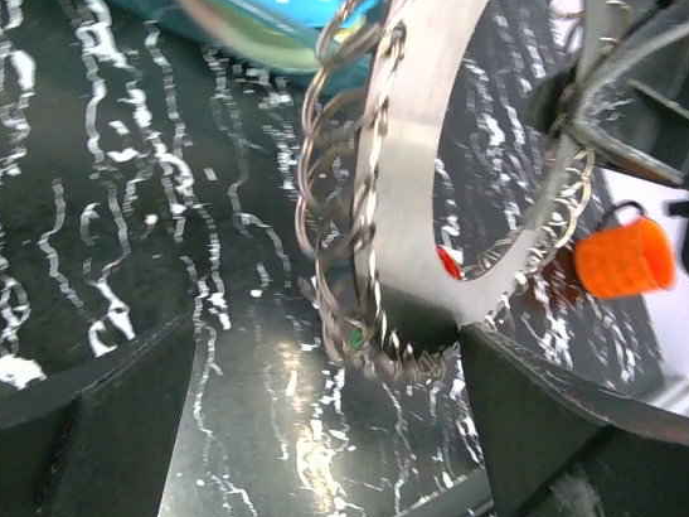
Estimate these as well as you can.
A string stretched from the spot at 58,462 to the spot at 679,75 would measure 23cm.
Measured point to point, the spot at 132,502 and the spot at 106,439 are 2cm apart.
The estimated depth of the spot at 513,40 from the camera is 70cm.
As far as I can tell, the spot at 679,75 is 19cm from the camera.
The estimated depth of the spot at 58,462 from the camera is 7cm.
The estimated depth of the spot at 132,502 from the camera is 10cm.
The camera is separated from the spot at 106,439 by 9cm.
Checking the spot at 616,309 against the spot at 301,337, the farther from the camera turns out to be the spot at 616,309.
